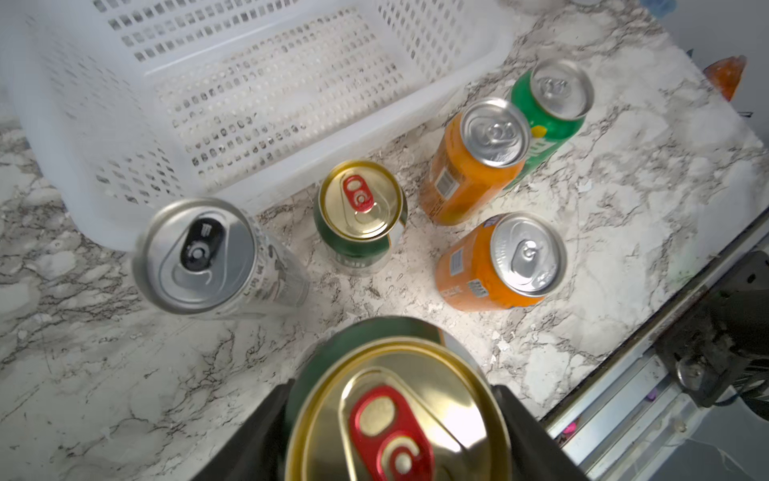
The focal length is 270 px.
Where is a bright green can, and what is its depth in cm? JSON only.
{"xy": [554, 94], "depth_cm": 21.5}
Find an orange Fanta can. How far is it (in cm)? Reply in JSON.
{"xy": [476, 162], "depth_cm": 19.5}
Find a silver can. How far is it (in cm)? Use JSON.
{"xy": [212, 267], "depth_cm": 12.9}
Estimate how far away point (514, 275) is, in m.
0.178
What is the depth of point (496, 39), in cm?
22.9
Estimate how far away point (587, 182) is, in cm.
33.7
